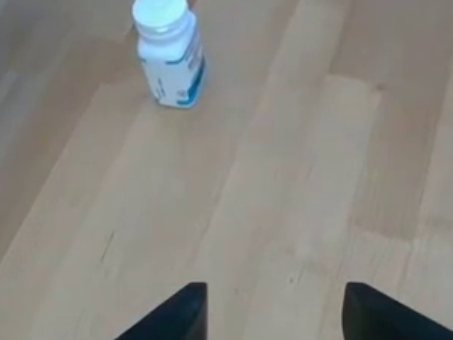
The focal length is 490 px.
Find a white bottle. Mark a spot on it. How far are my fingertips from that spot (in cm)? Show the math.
Where the fingertips would meet: at (275, 312), depth ≈ 11.0 cm
White bottle: at (168, 46), depth ≈ 35.1 cm
Forward = object depth − fingertip depth = 35.1 − 11.0 = 24.1 cm
Right of the fingertips ≈ -5.4 cm
Down from the fingertips ≈ -14.9 cm
Distance = √(forward² + right² + down²) = √(24.1² + (-5.4)² + (-14.9)²) = 28.8 cm
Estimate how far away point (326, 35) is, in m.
0.426
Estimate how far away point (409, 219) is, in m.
0.346
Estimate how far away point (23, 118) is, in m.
0.423
